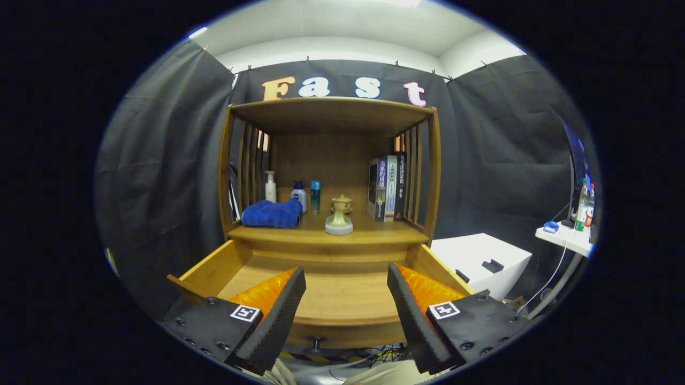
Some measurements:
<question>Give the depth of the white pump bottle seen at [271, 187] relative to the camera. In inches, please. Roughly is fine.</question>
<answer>About 26 inches from the camera.</answer>
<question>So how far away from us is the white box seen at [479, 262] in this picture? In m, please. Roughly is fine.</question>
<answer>Estimated at 0.45 metres.</answer>
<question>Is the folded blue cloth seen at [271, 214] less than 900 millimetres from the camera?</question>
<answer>Yes.</answer>
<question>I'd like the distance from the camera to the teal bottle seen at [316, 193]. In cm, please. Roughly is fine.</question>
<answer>Estimated at 67 centimetres.</answer>
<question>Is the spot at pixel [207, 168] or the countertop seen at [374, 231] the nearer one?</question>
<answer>Closer: the countertop seen at [374, 231]</answer>
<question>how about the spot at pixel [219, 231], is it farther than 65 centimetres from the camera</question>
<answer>Yes.</answer>
